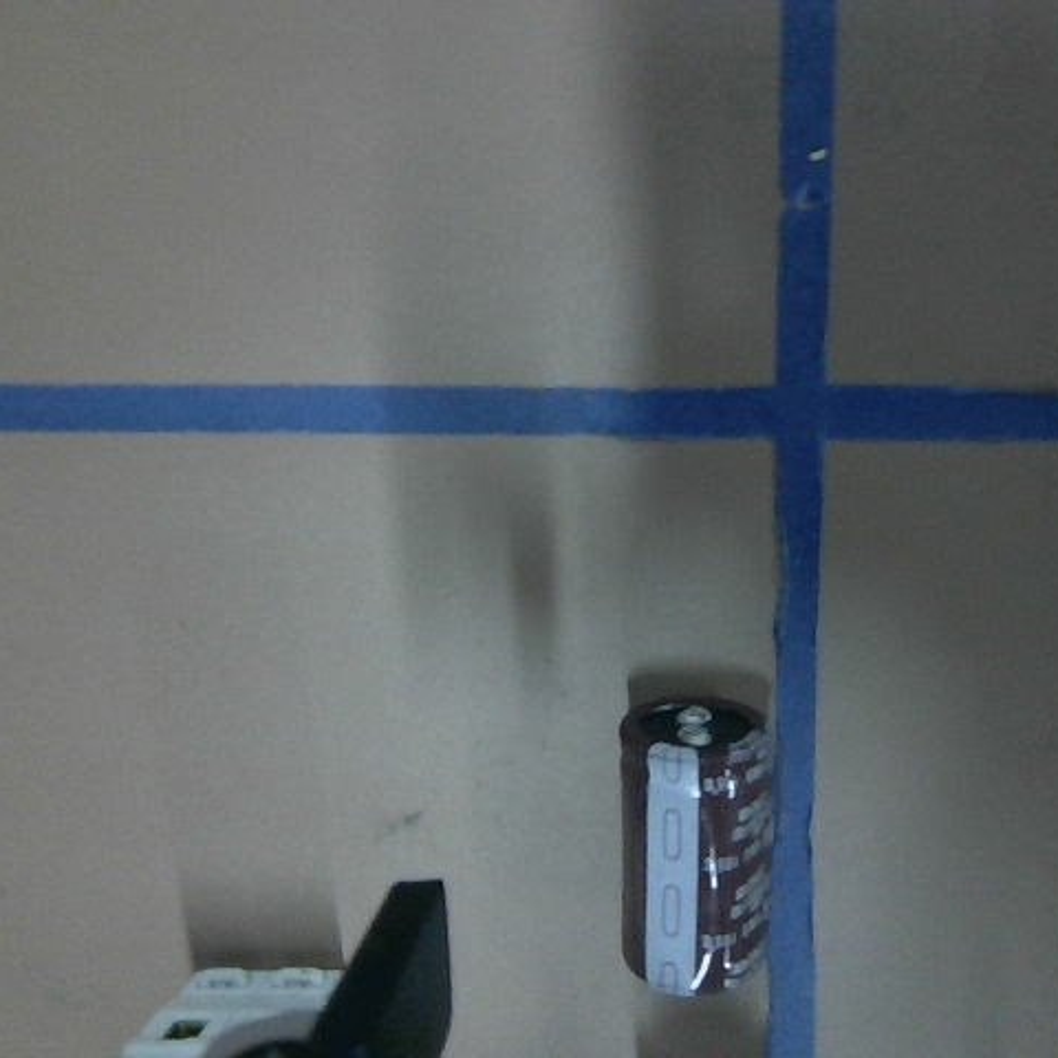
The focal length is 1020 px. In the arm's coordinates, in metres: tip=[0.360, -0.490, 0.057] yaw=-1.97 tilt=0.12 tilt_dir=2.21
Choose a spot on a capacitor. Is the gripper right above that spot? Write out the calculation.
Capacitor: pixel (699, 847)
Where the gripper would land: (747, 789)
Error right in the image ≈ -0.009 m
Error up in the image ≈ -0.010 m
Image right, in the arm's axes = (cos(yaw), sin(yaw)) = (cos(-1.97), sin(-1.97)) = (-0.389, -0.921)
Image up, in the arm's axes = (-sin(yaw), cos(yaw)) = (0.921, -0.389)
Move = error right * image right + error up * image up = -0.009 * (-0.389, -0.921) + (-0.010) * (0.921, -0.389) = (-0.006, 0.012) m
Target = tip + move = (0.360, -0.490) + (-0.006, 0.012) = (0.354, -0.478) m
Length of the move = sqrt((-0.006)^2 + 0.012^2) = 0.013 m
Lined up (within 0.02 m)? 0.013 < 0.02, so yes
